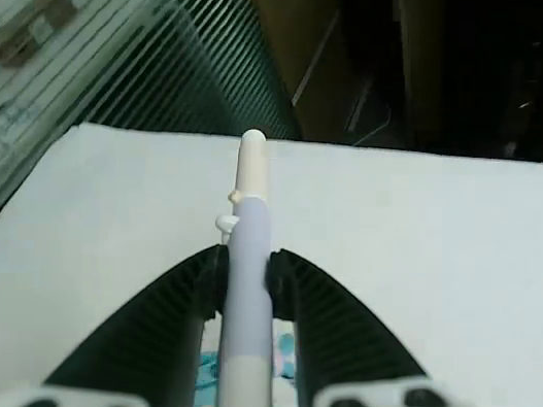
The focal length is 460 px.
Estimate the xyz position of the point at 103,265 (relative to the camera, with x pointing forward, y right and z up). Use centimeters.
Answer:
(53.5, -19.2, -7.1)

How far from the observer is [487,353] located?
14.08 inches

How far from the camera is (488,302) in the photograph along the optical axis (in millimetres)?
381

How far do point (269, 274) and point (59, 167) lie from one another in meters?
0.633

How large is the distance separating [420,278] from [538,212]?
12.0 cm

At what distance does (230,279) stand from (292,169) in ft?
1.340

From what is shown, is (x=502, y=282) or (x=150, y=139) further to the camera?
(x=150, y=139)

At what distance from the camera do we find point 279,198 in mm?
515

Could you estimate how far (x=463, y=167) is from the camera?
46.8cm

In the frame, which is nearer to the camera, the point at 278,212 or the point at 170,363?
the point at 170,363

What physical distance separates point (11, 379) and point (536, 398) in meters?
0.472

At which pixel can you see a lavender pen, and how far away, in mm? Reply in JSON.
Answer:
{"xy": [245, 232], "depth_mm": 147}

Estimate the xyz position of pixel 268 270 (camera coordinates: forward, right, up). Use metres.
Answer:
(0.136, -0.001, -0.020)

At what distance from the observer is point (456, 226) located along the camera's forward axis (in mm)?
431

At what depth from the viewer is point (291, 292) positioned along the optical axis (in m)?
0.121

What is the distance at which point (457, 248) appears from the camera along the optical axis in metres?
0.417

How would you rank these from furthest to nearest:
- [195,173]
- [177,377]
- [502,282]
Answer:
[195,173] → [502,282] → [177,377]

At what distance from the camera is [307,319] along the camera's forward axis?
10.5 centimetres
